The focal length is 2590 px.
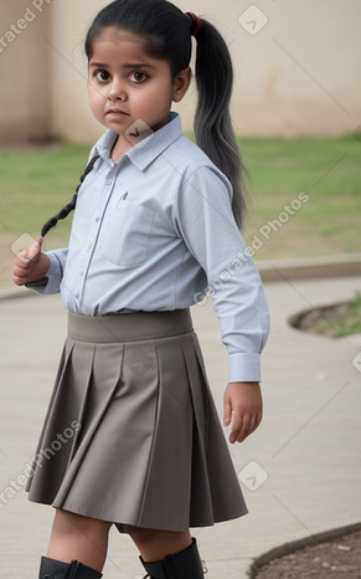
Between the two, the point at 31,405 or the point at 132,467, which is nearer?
the point at 132,467

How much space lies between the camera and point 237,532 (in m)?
8.22

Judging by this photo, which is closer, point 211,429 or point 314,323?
point 211,429

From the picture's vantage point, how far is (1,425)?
11.0 m

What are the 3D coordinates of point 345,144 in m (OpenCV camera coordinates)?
(2.09, -1.83, 32.83)

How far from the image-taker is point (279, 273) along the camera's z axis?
774 inches

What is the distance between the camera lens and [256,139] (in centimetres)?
3353

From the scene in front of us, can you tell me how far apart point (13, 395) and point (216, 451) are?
240 inches

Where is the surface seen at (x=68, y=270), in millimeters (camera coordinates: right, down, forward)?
(-265, -46, 6150)

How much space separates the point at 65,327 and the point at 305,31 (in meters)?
16.9

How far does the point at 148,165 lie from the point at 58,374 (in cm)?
57

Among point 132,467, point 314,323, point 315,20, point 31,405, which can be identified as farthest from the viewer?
point 315,20

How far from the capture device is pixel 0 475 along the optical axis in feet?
31.2

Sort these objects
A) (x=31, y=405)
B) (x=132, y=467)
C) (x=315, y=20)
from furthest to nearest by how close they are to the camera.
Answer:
(x=315, y=20) → (x=31, y=405) → (x=132, y=467)

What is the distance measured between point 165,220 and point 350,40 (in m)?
26.2

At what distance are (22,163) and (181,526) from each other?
27.9 meters

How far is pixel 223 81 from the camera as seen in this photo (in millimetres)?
6417

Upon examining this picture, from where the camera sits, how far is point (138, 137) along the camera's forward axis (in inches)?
236

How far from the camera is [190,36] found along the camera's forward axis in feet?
20.1

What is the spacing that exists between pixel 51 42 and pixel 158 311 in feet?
105

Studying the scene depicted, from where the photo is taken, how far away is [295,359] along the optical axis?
45.6ft

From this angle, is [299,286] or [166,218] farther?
[299,286]

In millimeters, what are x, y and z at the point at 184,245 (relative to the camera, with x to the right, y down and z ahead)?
(9, -101, 5939)
